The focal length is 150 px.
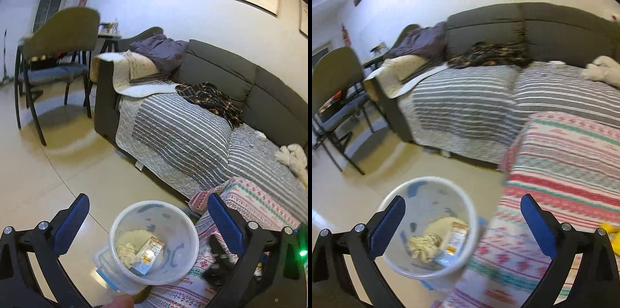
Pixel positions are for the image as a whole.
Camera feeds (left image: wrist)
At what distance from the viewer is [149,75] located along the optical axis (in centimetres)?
77.3

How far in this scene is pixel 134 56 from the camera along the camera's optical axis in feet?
2.08

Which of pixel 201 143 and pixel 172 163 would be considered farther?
pixel 172 163

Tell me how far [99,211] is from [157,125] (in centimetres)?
44.4

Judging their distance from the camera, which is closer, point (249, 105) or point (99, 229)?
point (99, 229)

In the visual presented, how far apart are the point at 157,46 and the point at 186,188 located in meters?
0.91

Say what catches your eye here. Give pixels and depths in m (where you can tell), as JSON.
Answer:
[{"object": "floor", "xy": [19, 189]}, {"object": "patterned worktop cloth", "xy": [258, 206], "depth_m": 0.362}]

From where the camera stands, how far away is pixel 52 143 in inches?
30.01

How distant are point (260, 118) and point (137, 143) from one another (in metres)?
0.79

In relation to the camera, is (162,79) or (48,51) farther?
(162,79)

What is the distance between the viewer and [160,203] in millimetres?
319

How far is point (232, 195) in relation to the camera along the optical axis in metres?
0.39

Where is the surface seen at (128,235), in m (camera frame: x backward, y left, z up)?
(-0.368, 0.071, -0.235)

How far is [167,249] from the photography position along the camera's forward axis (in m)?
0.37

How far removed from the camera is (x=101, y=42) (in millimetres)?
1250

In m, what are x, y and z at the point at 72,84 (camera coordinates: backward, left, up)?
(-1.543, 1.059, 0.921)

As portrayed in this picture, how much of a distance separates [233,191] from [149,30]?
43.42 inches

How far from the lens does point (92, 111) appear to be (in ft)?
3.70
